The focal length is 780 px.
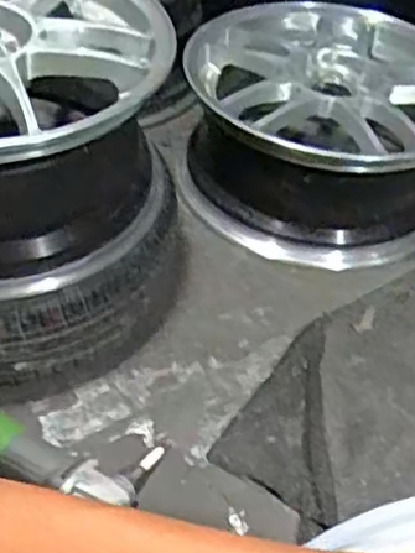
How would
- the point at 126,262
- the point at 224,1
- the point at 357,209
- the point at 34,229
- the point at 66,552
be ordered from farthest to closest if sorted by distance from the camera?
the point at 224,1 → the point at 357,209 → the point at 126,262 → the point at 34,229 → the point at 66,552

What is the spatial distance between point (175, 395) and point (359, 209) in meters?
0.408

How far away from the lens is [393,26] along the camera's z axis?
4.542ft

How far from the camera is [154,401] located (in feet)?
3.154

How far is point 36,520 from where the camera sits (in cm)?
27.7

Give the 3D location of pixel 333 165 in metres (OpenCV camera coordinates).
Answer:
(0.176, -0.154, 1.119)

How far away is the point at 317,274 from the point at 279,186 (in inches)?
5.72

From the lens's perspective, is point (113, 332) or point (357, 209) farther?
point (357, 209)

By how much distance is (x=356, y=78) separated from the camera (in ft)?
4.137

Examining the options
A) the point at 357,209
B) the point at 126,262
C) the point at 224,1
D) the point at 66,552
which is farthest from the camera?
the point at 224,1

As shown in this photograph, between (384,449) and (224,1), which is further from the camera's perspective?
(224,1)

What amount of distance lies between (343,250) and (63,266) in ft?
1.653

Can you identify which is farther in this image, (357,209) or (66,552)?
(357,209)

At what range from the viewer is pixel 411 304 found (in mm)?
1136

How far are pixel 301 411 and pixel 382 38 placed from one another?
747 millimetres

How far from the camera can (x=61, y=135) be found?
0.757 metres

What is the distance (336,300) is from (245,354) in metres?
0.176

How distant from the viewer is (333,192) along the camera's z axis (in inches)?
45.68

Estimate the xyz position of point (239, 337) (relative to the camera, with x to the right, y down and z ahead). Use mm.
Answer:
(44, 84, 1064)

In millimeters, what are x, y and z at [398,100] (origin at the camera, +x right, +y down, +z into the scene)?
(289, -264, 1227)

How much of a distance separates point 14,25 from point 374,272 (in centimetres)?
62.4

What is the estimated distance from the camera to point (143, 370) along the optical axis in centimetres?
99.3

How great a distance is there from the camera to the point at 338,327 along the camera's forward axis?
1.098m
